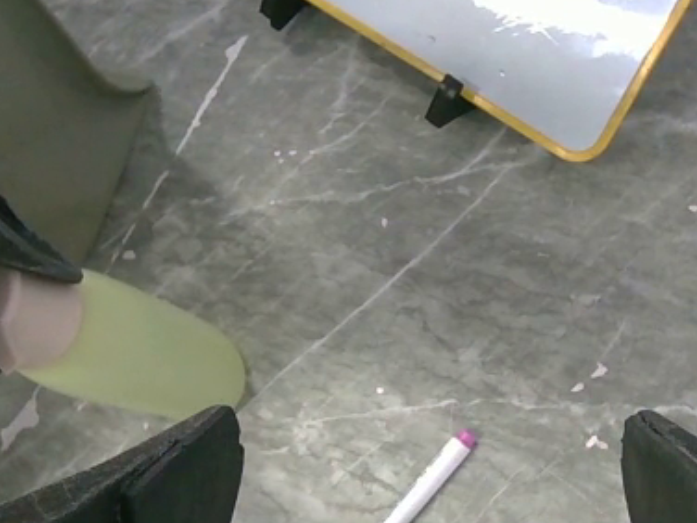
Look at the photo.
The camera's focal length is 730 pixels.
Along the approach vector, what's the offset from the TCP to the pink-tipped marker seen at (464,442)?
137 mm
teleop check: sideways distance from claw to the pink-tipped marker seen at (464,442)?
6 mm right
